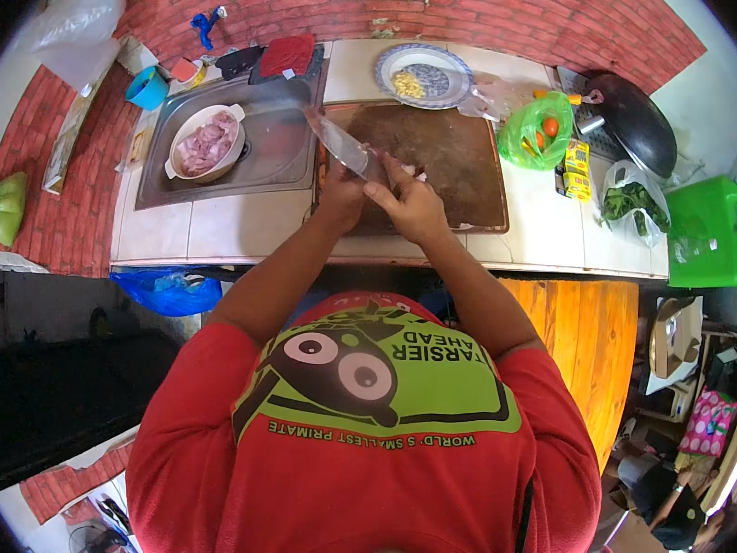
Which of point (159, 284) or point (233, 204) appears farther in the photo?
point (159, 284)

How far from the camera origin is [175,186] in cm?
65.8

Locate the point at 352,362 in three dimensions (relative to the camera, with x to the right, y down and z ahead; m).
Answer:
(-0.013, 0.070, 0.224)

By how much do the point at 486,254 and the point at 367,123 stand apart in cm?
36.4

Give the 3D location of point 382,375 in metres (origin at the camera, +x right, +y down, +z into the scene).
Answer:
(0.011, 0.081, 0.223)

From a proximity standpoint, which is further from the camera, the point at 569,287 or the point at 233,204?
the point at 569,287

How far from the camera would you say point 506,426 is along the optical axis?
17.3 cm

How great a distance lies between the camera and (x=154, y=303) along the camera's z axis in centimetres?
79.7

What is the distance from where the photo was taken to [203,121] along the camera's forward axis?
697 mm

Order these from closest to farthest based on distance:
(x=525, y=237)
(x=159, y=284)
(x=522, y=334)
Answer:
(x=522, y=334)
(x=525, y=237)
(x=159, y=284)

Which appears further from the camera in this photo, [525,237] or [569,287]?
[569,287]

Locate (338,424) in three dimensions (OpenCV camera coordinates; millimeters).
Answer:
(-21, 102, 177)

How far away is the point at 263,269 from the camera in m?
0.329

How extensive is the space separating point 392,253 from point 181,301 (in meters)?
0.775

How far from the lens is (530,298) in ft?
2.124

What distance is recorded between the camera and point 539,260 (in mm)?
516

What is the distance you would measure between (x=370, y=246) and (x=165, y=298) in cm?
78.3

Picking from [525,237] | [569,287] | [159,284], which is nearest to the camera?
[525,237]

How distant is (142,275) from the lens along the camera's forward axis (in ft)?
2.336

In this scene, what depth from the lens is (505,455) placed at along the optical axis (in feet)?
0.492

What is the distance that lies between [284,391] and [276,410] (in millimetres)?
17

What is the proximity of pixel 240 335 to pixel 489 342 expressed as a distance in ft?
0.967

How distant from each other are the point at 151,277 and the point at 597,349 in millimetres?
1429
